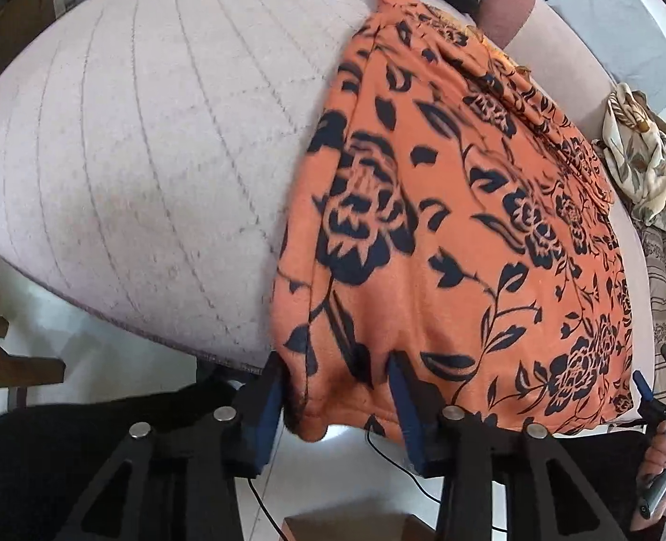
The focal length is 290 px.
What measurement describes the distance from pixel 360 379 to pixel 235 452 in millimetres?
68

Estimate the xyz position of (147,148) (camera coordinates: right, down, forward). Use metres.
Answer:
(-0.083, -0.056, 0.103)

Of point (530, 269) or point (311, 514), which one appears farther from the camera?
point (311, 514)

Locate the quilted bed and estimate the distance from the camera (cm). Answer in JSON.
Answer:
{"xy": [124, 149], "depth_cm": 9.9}

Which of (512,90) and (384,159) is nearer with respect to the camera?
(384,159)

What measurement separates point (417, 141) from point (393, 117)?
0.061 feet

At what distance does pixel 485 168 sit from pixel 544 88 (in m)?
0.665

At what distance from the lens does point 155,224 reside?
10.7 centimetres

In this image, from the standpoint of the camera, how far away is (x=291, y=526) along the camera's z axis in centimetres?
43.5

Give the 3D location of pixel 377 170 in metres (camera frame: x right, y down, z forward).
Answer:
(0.020, -0.045, 0.125)

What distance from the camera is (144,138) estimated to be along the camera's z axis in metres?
0.102

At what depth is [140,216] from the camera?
104 mm

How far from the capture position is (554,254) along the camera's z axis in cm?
17.6

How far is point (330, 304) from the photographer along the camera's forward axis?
0.371 ft

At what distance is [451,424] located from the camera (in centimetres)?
6.5

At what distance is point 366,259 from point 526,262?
0.120 metres

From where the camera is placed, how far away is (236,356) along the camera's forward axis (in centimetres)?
12.6
